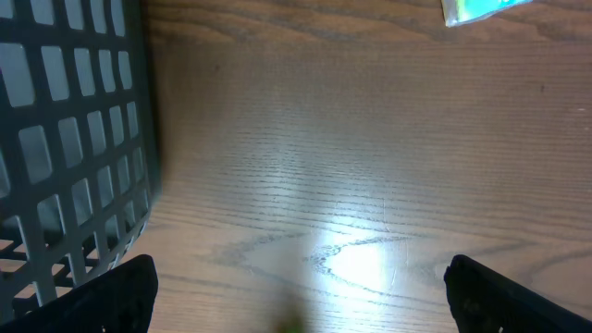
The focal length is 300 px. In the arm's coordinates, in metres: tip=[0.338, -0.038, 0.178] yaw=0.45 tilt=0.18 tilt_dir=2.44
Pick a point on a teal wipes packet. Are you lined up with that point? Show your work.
Teal wipes packet: at (459, 18)
Going straight down, the gripper lands at: (312, 144)
Gap right in the picture: about 0.102 m
Gap up in the picture: about 0.100 m
Picture right, in the arm's axes = (cos(yaw), sin(yaw)) = (cos(0.45), sin(0.45)) = (0.900, 0.435)
Picture up, in the arm's axes = (-sin(yaw), cos(yaw)) = (-0.435, 0.900)
Move = gap right * picture right + gap up * picture up = 0.102 * (0.900, 0.435) + 0.100 * (-0.435, 0.900) = (0.048, 0.134) m
Goal = tip + move = (0.338, -0.038) + (0.048, 0.134) = (0.386, 0.096) m
Length of the move = sqrt(0.048^2 + 0.134^2) = 0.142 m
Lined up (within 0.02 m)? 0.142 >= 0.02, so no
